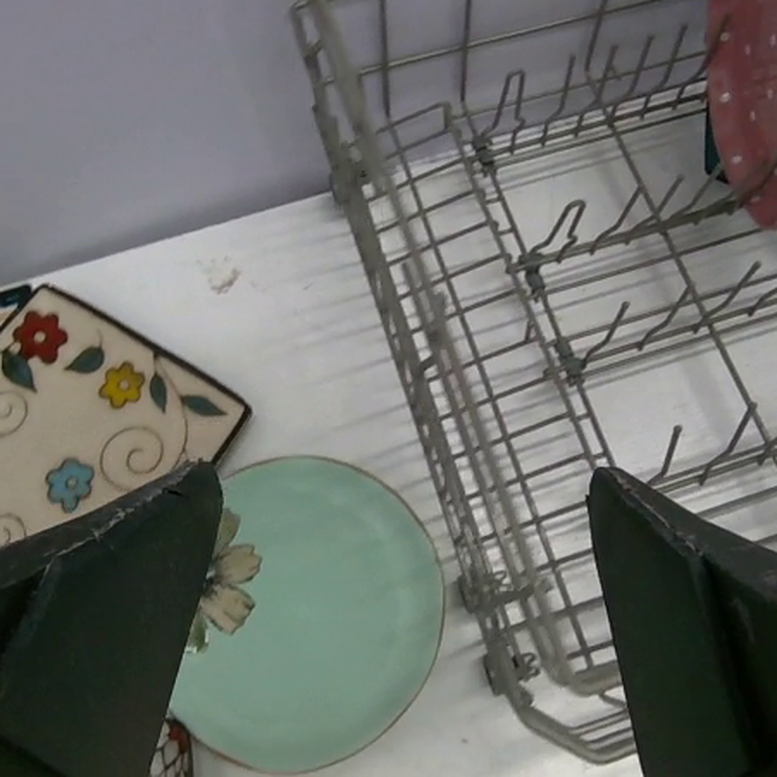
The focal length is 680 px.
Q: Check the distance from my fingertips to the cream floral square plate near (x=50, y=416).
A: 11.4 cm
B: 22.6 cm
C: 44.7 cm
A: C
Q: To grab the mint plate near (x=326, y=622), do I steer left or right?
A: right
B: left
A: B
Q: Quick check: fingertips to the mint plate near (x=326, y=622), along the approach axis, how far?
A: 9.1 cm
B: 6.4 cm
A: A
